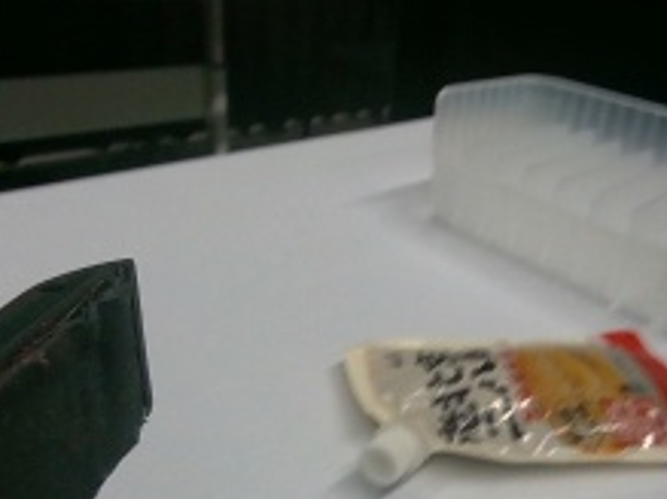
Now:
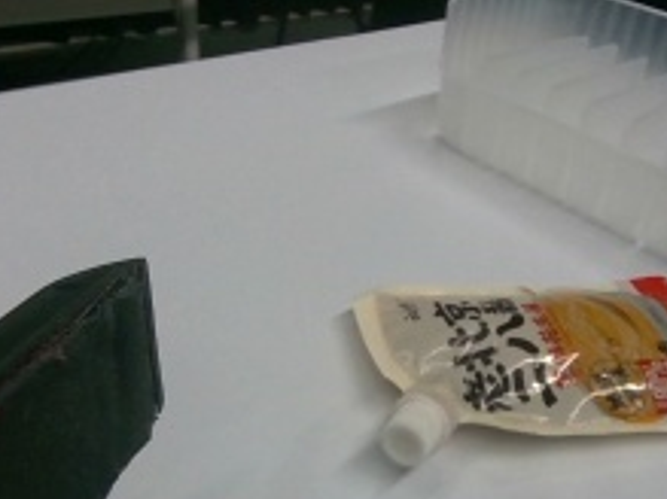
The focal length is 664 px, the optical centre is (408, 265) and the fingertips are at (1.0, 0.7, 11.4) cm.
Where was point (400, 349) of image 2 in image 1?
[384, 392]
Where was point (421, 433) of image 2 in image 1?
[395, 455]
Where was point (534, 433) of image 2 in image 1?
[502, 461]
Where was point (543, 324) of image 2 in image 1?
[513, 369]
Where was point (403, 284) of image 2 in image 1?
[392, 338]
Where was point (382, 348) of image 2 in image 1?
[367, 391]
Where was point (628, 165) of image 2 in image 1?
[597, 233]
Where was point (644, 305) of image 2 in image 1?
[610, 355]
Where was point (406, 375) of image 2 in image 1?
[387, 412]
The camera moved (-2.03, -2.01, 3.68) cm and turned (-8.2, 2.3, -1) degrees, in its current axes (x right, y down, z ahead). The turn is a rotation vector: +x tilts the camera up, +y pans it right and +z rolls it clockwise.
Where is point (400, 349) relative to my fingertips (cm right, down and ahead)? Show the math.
In image 1: (384, 392)
Lens distortion: small
Corrected for the turn = (384, 392) rotated by (8.2, -2.3, 1) degrees = (356, 295)
Parallax in y = 295 - 349 = -54 px
Pixels from centre = 295 - 265 = 30 px
Depth = (focal length × move down - pixels from centre × move ahead) / parallax = (664 × (-2.01) - 30 × 3.68) / (-54) = (-1334.64 - 110.4) / (-54) = -1445.04 / (-54) = 26.8 cm
Right of the camera = (x - centre x) × depth / focal length = (400 - 408) × 26.8 / 664 = -0.3 cm
Down from the camera = (y - centre y) × depth / focal length = (349 - 265) × 26.8 / 664 = 3.4 cm
Offset = (right, down, depth) - fingertips = (-0.3, 3.4, 26.8) - (1.0, 0.7, 11.4) = (-1.3, 2.7, 15.4) cm
Would the fingertips close on that exact spot? no
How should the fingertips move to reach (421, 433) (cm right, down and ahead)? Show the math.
In image 1: (395, 455)
Lens distortion: small
Corrected for the turn = (395, 455) rotated by (8.2, -2.3, 1) degrees = (367, 355)
Parallax in y = 355 - 433 = -78 px
Pixels from centre = 355 - 265 = 90 px
Depth = (focal length × move down - pixels from centre × move ahead) / parallax = (664 × (-2.01) - 90 × 3.68) / (-78) = (-1334.64 - 331.2) / (-78) = -1665.84 / (-78) = 21.4 cm
Right of the camera = (x - centre x) × depth / focal length = (421 - 408) × 21.4 / 664 = 0.4 cm
Down from the camera = (y - centre y) × depth / focal length = (433 - 265) × 21.4 / 664 = 5.4 cm
Offset = (right, down, depth) - fingertips = (0.4, 5.4, 21.4) - (1.0, 0.7, 11.4) = (-0.6, 4.7, 10.0) cm
Would the fingertips close on that exact spot? no
